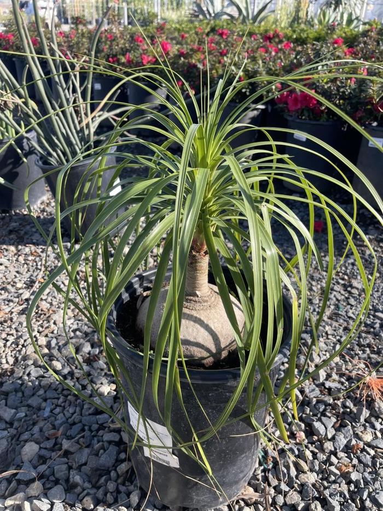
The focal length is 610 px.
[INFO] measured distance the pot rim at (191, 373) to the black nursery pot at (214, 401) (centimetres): 6.8
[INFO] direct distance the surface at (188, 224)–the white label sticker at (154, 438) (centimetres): 37.9
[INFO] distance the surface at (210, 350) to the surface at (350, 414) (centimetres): 44.3
